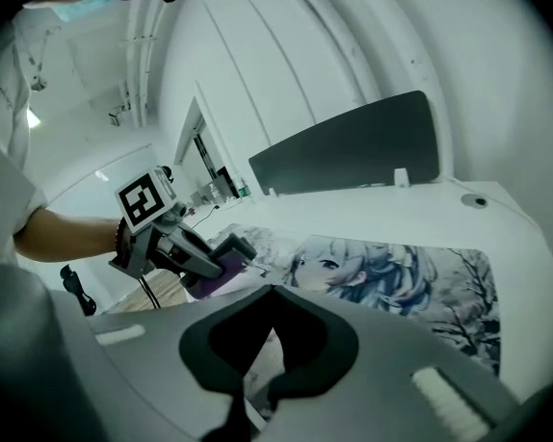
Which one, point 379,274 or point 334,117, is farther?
point 334,117

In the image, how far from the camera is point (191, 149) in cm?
186.7

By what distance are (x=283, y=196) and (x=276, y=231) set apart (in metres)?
0.35

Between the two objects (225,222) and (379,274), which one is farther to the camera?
(225,222)

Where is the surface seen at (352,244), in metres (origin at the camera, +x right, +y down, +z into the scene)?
(0.147, 0.046, 0.265)

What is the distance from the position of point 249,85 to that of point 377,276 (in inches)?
38.37

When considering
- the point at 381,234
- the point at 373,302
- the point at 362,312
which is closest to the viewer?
the point at 362,312

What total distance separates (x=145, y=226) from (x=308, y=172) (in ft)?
1.83

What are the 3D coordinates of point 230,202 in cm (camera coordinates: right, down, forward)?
(-35.1, -13.9, 108.1)

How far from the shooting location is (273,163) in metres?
0.67

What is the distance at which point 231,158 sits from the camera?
1.07 m

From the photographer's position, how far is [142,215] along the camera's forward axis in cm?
14.3

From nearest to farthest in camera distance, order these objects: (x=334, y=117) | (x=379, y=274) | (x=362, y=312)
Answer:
(x=362, y=312), (x=379, y=274), (x=334, y=117)

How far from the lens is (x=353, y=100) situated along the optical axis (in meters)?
0.33

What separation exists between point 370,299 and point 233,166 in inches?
47.30

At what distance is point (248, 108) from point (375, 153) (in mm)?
737

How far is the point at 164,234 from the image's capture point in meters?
0.17

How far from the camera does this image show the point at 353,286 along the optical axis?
0.19 metres

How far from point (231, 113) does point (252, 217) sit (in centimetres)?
73.9

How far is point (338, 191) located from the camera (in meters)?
0.52

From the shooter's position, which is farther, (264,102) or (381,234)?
(264,102)

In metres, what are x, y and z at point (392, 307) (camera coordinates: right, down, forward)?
(0.141, 0.107, 0.136)

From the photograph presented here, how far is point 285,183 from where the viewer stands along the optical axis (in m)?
0.69
